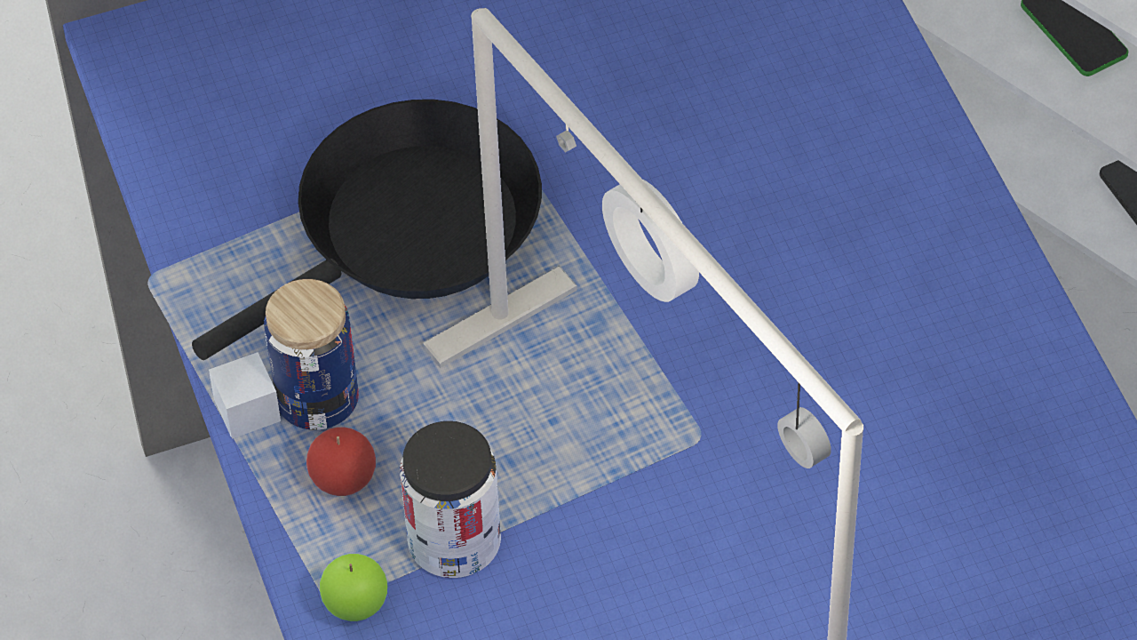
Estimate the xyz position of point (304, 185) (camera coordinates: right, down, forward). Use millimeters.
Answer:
(-260, -133, 3456)

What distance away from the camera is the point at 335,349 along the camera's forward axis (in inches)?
127.61

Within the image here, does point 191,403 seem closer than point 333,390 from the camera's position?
No

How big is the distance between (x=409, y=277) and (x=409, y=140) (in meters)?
0.168

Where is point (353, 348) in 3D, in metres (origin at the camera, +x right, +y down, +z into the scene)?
(-0.202, 0.027, 3.291)

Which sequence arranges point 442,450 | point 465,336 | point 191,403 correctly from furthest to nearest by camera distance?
point 191,403, point 465,336, point 442,450

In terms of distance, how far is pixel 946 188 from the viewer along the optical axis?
11.452 ft

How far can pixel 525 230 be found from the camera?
11.236ft

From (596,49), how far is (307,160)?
324mm

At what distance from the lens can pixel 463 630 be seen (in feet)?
10.505

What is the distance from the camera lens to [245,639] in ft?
13.560

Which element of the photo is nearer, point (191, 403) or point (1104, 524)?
point (1104, 524)

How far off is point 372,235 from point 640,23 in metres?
0.383

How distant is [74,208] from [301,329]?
4.462 feet

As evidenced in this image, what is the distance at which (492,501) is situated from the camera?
3.170 m

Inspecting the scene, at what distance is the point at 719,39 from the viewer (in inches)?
142.22

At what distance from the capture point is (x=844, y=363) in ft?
11.051

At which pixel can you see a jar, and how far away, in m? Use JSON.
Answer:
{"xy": [311, 354], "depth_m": 3.232}
